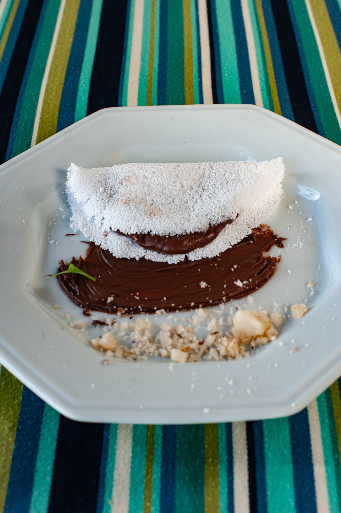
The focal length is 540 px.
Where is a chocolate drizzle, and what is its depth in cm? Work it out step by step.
Position in the image: (171, 277)
Edge pixels: (63, 290), (275, 265)
Size in pixels = sqrt((275 - 63)^2 + (290 - 265)^2) = 213 px
True size: about 15.1 cm
Depth = focal length * true size / size in pixels = 540 * 15.1 / 213 = 38.3 cm
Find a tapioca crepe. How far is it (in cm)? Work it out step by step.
Position in the image: (172, 203)
Edge pixels: (72, 210), (280, 194)
Size in pixels = sqrt((280 - 72)^2 + (210 - 194)^2) = 209 px
True size: about 15.2 cm
Depth = focal length * true size / size in pixels = 540 * 15.2 / 209 = 39.3 cm
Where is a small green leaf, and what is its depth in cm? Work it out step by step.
Position in the image: (74, 270)
Edge pixels: (46, 274), (95, 278)
Size in pixels = sqrt((95 - 46)^2 + (278 - 274)^2) = 49 px
True size: about 3.4 cm
Depth = focal length * true size / size in pixels = 540 * 3.4 / 49 = 37.5 cm
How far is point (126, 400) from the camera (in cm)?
31.9
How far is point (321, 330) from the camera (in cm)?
34.8
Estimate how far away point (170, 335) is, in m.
0.359
